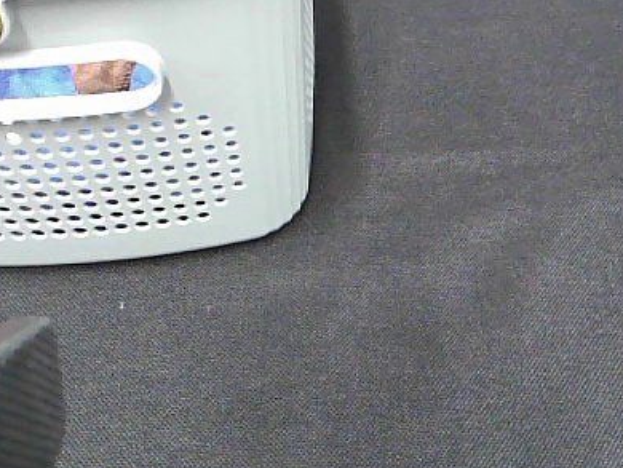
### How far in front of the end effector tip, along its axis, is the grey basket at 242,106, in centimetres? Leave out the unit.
23.9

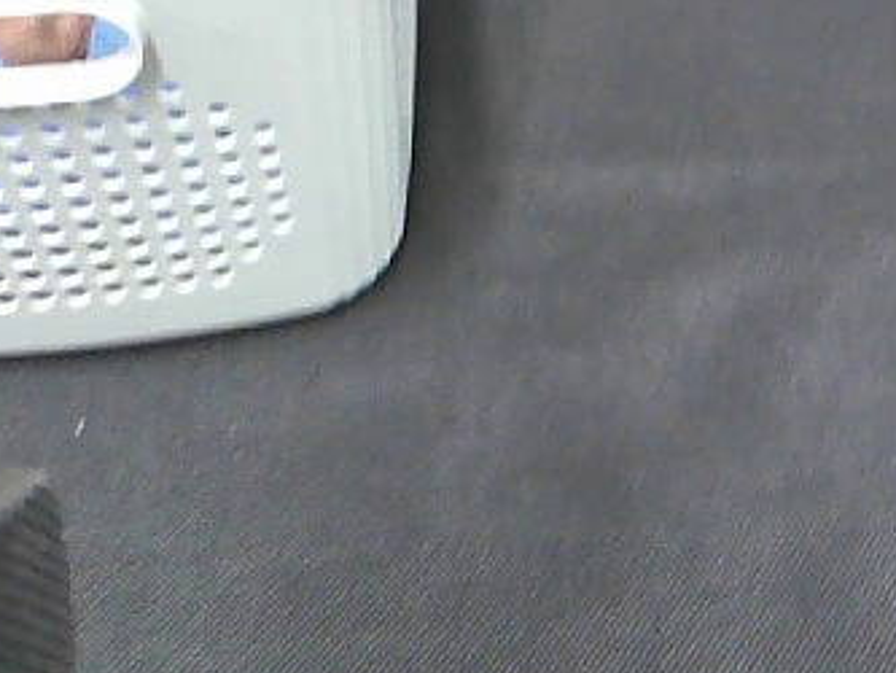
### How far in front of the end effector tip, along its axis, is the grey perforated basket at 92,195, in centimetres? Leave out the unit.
23.6

